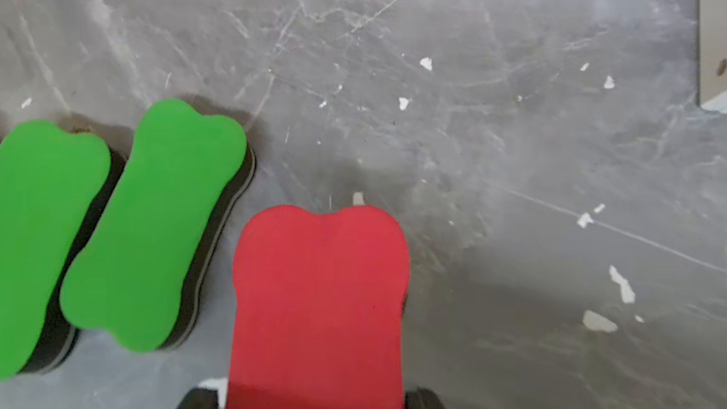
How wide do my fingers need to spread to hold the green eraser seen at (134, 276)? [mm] 36
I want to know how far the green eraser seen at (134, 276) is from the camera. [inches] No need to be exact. 6
